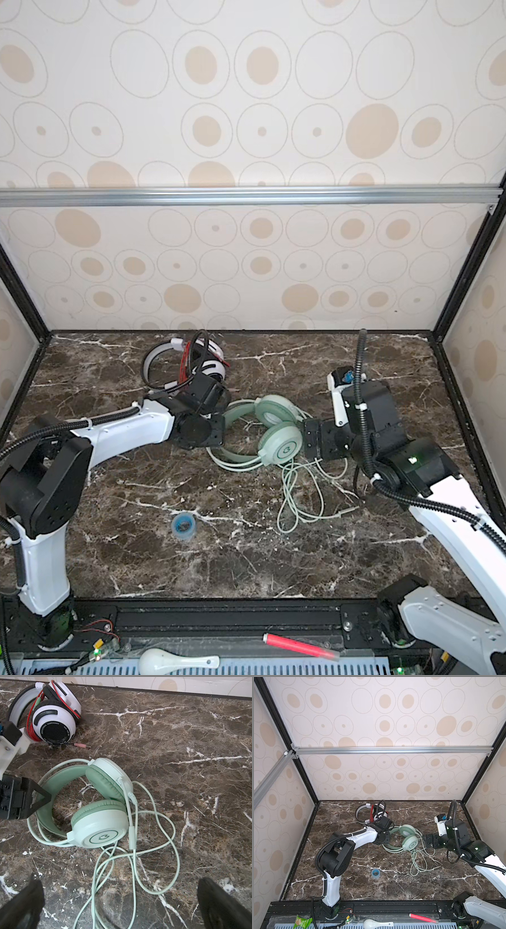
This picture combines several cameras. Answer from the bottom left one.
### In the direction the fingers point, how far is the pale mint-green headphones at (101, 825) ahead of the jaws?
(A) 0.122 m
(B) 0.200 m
A

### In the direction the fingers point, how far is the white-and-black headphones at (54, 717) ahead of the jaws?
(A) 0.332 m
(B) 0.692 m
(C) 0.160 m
A

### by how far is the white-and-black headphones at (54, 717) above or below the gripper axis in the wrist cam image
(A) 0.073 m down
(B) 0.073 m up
B

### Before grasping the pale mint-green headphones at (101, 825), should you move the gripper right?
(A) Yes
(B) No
B

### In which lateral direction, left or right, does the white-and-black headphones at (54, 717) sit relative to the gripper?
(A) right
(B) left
B

